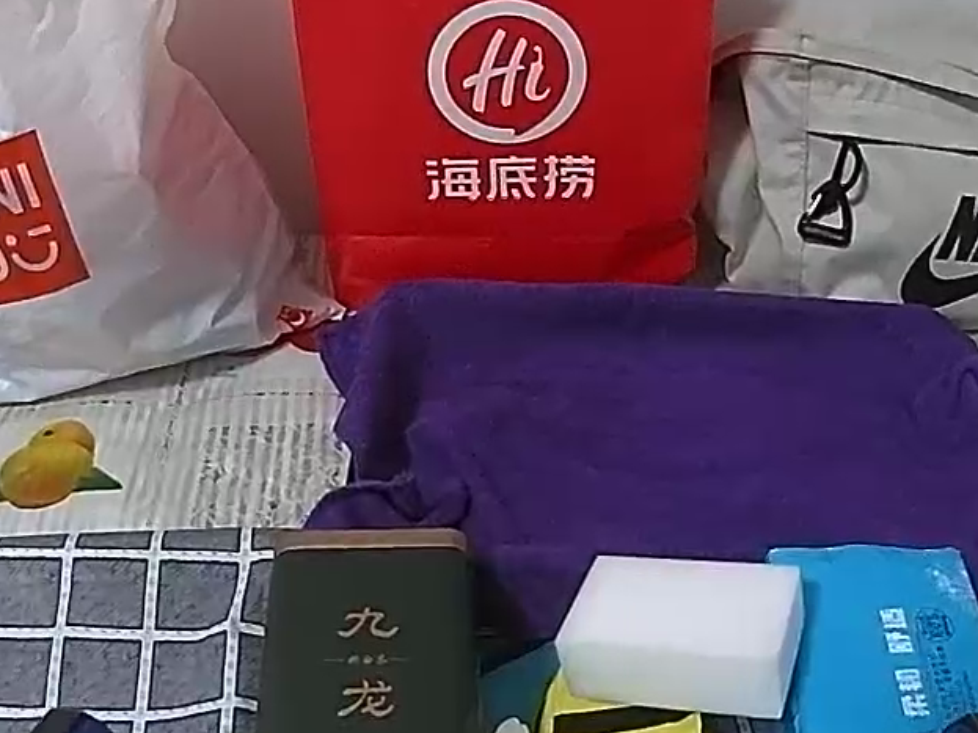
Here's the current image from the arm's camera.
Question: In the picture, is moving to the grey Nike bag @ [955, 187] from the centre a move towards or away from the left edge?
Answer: away from

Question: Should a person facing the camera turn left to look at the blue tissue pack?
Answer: yes

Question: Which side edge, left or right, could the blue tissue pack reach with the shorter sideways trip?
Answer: right

